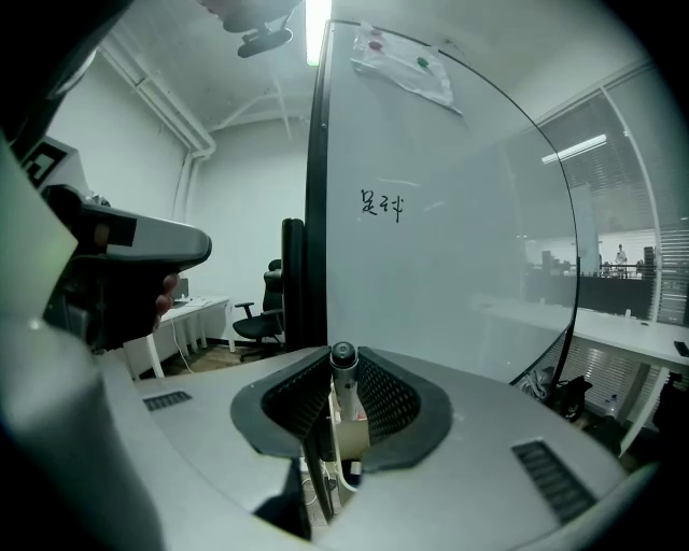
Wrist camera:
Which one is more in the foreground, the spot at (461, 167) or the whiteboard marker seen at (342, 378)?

the whiteboard marker seen at (342, 378)

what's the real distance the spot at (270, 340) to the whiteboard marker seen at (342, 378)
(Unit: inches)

90.1 inches

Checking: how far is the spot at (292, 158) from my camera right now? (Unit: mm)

1978 millimetres

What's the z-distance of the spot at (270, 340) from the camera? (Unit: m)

1.972 metres

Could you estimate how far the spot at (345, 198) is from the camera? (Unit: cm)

15.1 centimetres

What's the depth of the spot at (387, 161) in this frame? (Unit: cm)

15.8 centimetres

